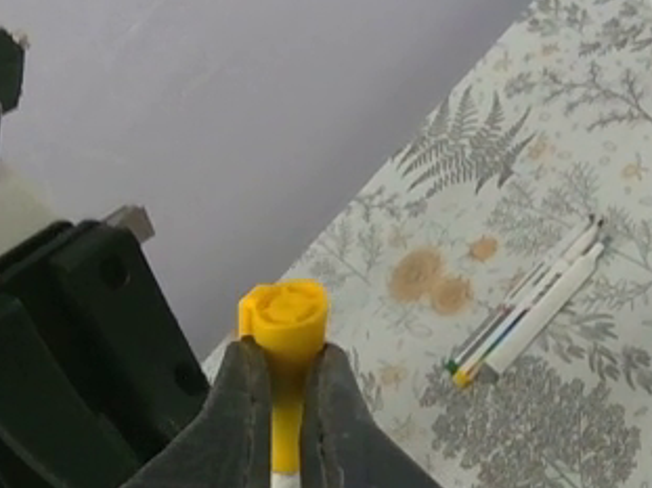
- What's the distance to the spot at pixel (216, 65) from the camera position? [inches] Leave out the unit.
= 27.5
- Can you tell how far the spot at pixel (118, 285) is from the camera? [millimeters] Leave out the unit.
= 225
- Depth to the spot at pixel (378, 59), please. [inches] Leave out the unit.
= 29.6
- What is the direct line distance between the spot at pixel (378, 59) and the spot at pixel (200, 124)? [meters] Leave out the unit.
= 0.158
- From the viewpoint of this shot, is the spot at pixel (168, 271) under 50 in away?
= yes
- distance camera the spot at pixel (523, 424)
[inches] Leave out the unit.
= 20.6
